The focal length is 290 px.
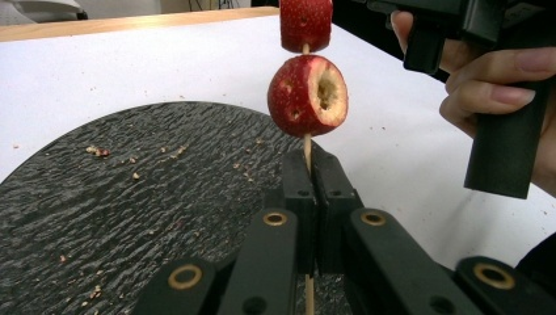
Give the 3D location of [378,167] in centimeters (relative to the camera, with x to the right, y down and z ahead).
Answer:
(9.0, 0.9, 25.5)

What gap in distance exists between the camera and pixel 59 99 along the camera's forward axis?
0.802 feet

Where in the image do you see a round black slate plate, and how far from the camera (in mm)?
(133, 197), 177 mm

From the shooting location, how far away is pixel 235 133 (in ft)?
0.752

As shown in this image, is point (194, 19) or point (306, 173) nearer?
point (306, 173)

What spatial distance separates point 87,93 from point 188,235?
0.596 feet

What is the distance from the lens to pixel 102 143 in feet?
0.638

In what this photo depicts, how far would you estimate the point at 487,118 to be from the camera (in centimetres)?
12.9

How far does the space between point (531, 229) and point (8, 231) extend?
354 millimetres

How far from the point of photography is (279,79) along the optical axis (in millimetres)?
92

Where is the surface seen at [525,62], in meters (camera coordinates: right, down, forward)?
(0.100, -0.039, 0.115)

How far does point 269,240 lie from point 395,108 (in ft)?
1.033

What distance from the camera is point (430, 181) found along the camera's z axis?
0.252 m

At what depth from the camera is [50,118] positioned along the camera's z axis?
22.6 cm

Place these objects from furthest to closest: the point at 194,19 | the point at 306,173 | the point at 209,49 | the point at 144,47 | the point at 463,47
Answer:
the point at 194,19
the point at 209,49
the point at 144,47
the point at 463,47
the point at 306,173

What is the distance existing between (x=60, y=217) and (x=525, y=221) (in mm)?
336

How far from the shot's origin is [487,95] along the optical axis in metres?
0.123

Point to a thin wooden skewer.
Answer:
(308, 146)

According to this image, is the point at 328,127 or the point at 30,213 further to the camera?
the point at 30,213
